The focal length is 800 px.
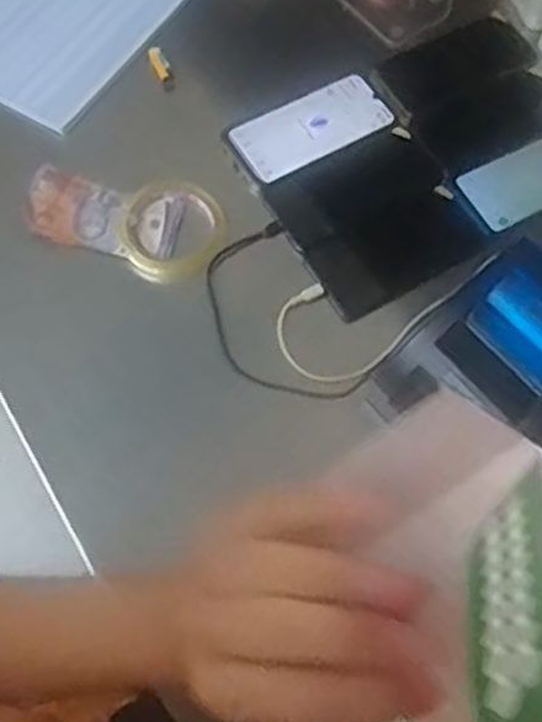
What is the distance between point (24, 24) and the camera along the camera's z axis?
810 mm

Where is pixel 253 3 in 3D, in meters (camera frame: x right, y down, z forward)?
(-0.026, -0.519, 1.104)

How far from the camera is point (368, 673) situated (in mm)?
244

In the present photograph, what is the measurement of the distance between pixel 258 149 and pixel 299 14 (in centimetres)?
46.9

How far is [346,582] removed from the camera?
244 millimetres

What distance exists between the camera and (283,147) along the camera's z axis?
77.1 cm

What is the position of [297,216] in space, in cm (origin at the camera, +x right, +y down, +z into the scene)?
(2.5, -14.0, 75.3)

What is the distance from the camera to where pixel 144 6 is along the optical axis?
2.697 feet

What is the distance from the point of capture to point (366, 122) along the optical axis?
30.82 inches

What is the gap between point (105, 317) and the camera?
818 millimetres

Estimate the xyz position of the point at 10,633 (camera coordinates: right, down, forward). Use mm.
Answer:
(-114, 117, 374)

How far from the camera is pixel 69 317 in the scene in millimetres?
830

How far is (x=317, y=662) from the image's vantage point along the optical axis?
250 millimetres

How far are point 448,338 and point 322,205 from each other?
0.670ft

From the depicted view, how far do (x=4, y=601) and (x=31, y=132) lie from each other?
0.530m

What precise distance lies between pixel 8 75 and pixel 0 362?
0.295 m

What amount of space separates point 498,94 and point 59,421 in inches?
23.71

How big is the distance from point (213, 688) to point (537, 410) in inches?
16.33
